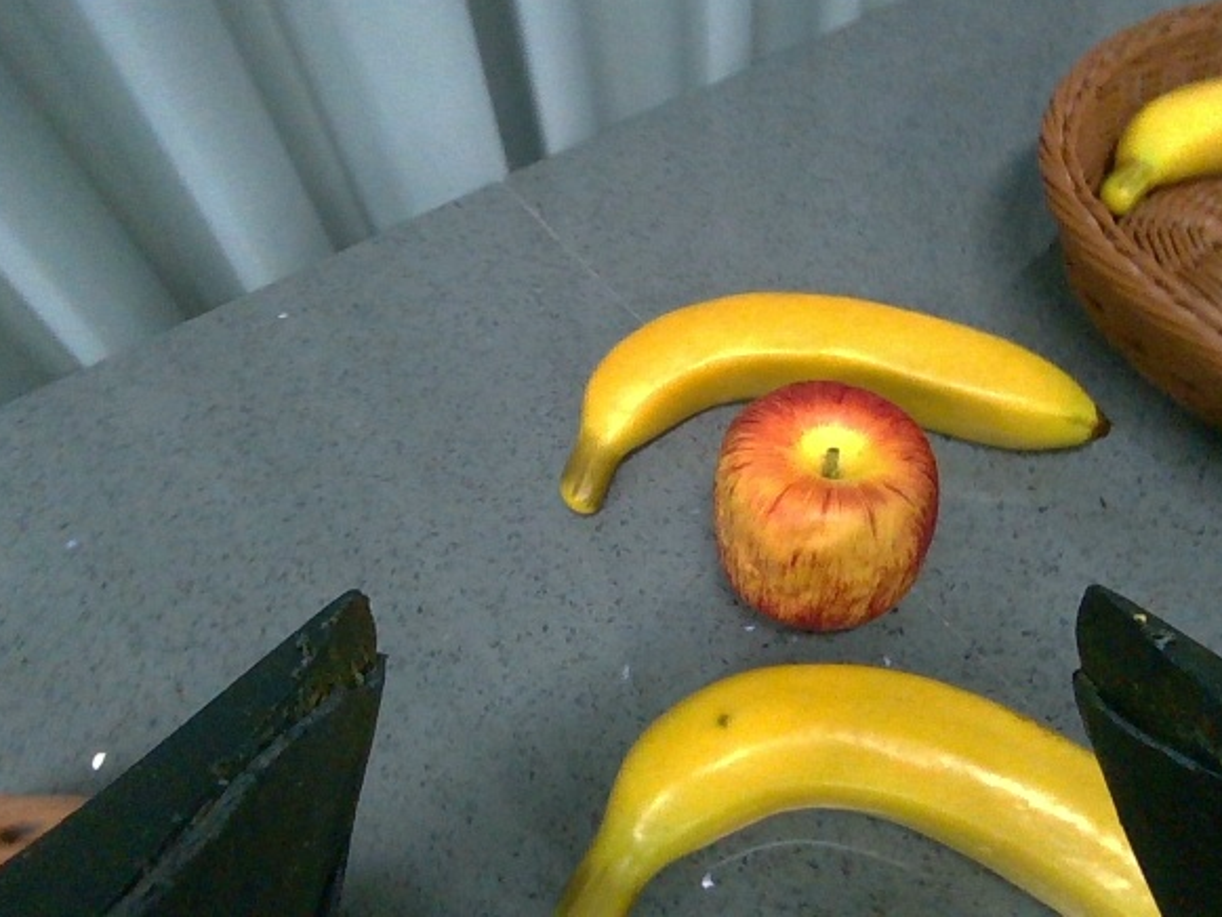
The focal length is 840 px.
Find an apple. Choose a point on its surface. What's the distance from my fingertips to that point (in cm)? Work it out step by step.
Where the fingertips would meet: at (706, 601), depth: about 10.2 cm
Apple: at (827, 505), depth: about 22.9 cm
Forward = object depth - fingertip depth = 22.9 - 10.2 = 12.7 cm
Right of the fingertips: about 4.4 cm
Down from the fingertips: about 0.1 cm
Straight-line distance = sqrt(forward^2 + right^2 + down^2) = sqrt(12.7^2 + 4.4^2 + 0.1^2) = 13.4 cm
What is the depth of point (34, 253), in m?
0.358
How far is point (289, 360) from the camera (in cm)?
38.6
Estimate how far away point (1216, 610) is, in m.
0.266
